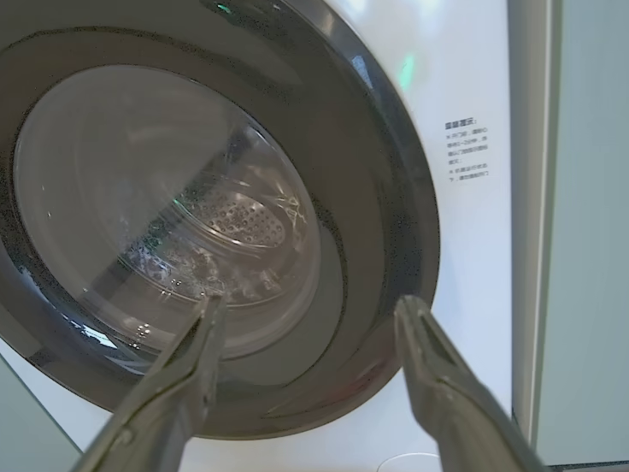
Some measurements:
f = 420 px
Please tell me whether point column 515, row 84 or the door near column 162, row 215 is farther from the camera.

The door near column 162, row 215.

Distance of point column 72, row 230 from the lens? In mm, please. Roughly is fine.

Roughly 432 mm.

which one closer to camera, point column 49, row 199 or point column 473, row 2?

Point column 473, row 2.

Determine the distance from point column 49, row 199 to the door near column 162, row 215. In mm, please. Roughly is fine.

Roughly 112 mm.

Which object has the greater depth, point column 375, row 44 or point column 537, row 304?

Point column 537, row 304.

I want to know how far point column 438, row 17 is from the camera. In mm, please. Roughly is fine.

Roughly 295 mm.

